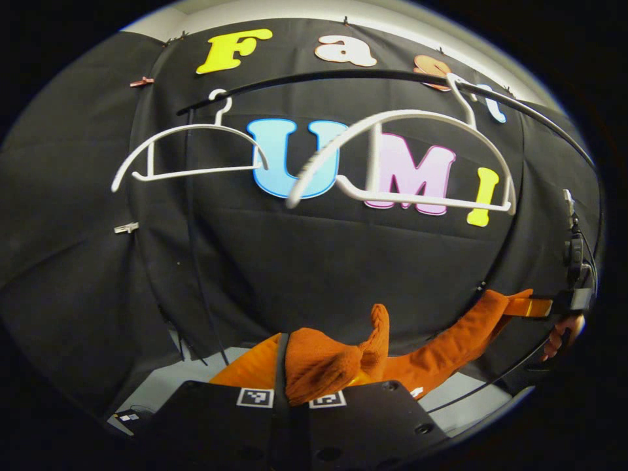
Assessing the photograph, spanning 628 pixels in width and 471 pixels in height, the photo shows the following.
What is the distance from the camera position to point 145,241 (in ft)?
2.265

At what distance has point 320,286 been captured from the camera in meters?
0.817

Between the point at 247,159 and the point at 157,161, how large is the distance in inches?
15.86

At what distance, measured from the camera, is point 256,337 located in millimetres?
960

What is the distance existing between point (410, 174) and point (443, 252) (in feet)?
1.330

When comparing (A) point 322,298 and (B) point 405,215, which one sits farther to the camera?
(A) point 322,298

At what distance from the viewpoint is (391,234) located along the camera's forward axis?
0.733m

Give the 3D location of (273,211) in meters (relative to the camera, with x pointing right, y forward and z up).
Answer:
(-0.137, 0.703, 0.094)

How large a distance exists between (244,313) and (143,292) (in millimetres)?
514

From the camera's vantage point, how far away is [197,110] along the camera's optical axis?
1.827 ft

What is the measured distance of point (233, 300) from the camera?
33.17 inches

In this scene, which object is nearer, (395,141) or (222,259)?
(395,141)

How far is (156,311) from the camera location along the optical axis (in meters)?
0.767

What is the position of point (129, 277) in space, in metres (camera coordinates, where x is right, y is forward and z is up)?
(-0.794, 0.629, -0.203)

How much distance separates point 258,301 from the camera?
845 mm

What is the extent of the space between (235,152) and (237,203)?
205 mm

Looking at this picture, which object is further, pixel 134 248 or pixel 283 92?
pixel 134 248

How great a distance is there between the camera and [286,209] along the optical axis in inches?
27.55

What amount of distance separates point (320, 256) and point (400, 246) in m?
0.311

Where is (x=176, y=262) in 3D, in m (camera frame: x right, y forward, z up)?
(-0.613, 0.788, -0.137)

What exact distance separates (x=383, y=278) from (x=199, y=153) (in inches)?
34.99
